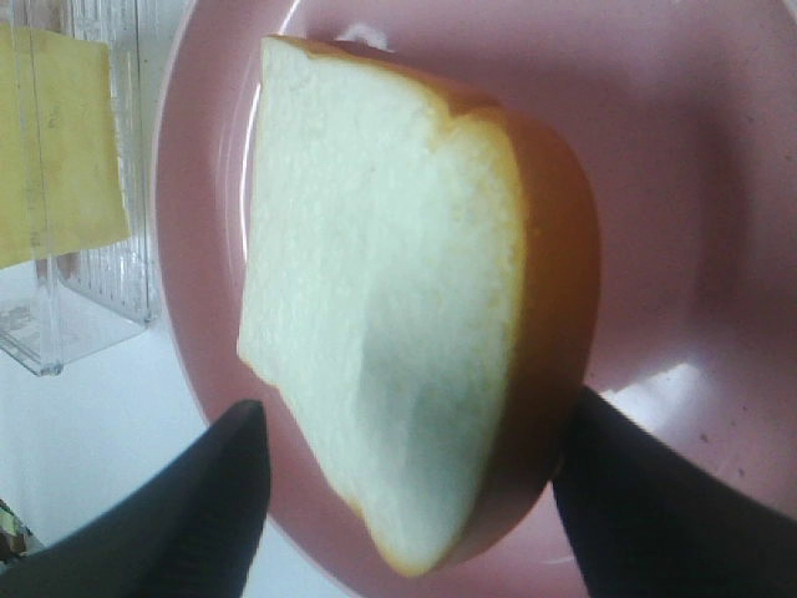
Query: Please estimate the fingertips' distance from the pink plate at [670, 94].
Result: 0.092m
